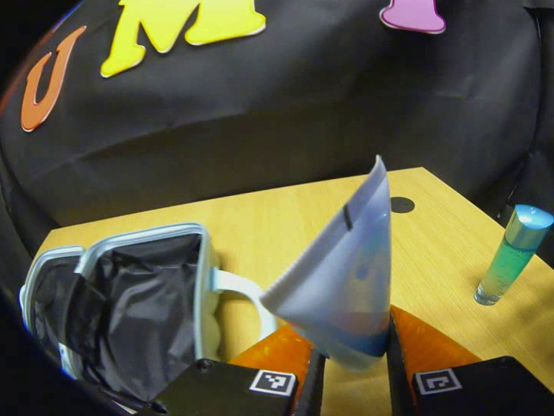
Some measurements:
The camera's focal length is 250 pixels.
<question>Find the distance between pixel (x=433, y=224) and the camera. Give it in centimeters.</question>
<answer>30.0 cm.</answer>
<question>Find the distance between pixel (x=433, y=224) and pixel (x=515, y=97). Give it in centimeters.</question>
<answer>49.1 cm.</answer>
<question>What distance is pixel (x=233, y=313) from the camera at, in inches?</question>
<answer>10.0 in.</answer>
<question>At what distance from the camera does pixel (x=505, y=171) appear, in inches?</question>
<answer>17.2 in.</answer>
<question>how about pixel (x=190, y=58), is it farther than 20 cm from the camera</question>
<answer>Yes.</answer>
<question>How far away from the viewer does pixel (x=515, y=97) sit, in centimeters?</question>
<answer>32.4 cm.</answer>
